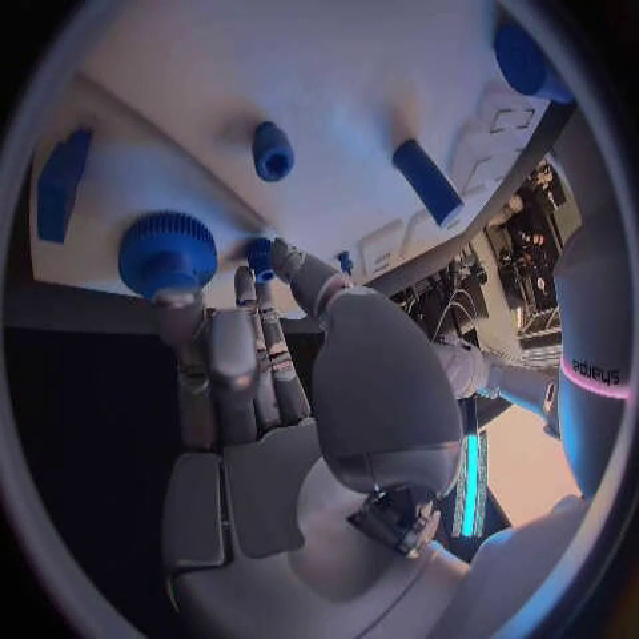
Find a small blue peg and give the pixel. [273, 151]
Give the pixel coordinates of a ribbed blue gear. [167, 252]
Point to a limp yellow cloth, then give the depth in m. I'd need a view that shows the limp yellow cloth, and this one doesn't.
Length of the straight line joining the point at [197, 192] and the point at [218, 196]? I get 0.011 m.
For the log: distance between the point at [368, 192] and the point at [269, 228]? My estimate is 0.070 m.
Locate a short blue cylinder with one point. [427, 183]
